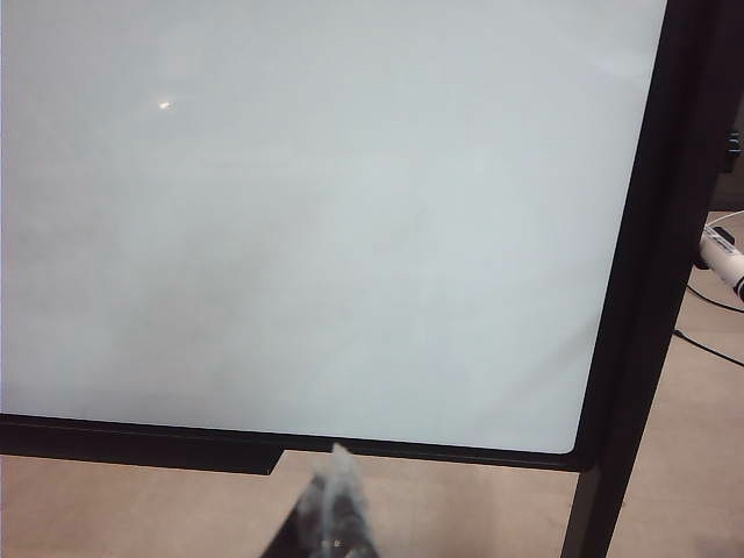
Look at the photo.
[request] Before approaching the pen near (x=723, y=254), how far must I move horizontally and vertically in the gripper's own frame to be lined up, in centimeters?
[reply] Right 17.4 centimeters, down 4.4 centimeters.
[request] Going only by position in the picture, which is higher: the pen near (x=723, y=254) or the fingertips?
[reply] The pen near (x=723, y=254).
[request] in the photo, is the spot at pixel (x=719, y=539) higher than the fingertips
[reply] No.
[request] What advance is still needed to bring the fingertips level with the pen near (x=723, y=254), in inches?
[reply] 6.6 inches.
